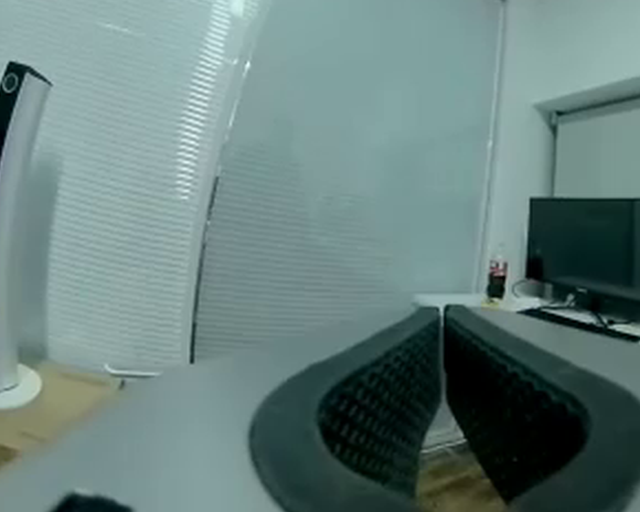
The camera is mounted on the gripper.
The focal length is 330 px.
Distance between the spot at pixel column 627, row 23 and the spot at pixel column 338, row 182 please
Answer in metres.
around 1.47 m
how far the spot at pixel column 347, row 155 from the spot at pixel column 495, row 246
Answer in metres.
around 0.84 m
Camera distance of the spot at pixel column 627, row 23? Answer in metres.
around 0.76 m
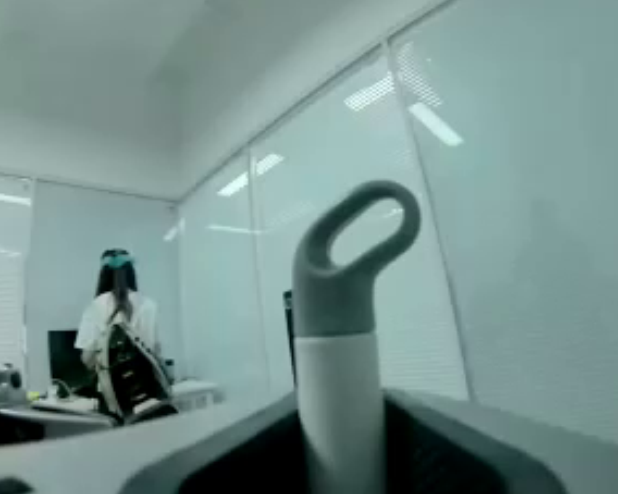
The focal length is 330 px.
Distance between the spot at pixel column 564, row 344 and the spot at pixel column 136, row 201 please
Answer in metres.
around 2.95 m
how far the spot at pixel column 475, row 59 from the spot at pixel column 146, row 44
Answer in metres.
around 2.73 m
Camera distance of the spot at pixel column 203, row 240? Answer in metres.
around 2.48 m
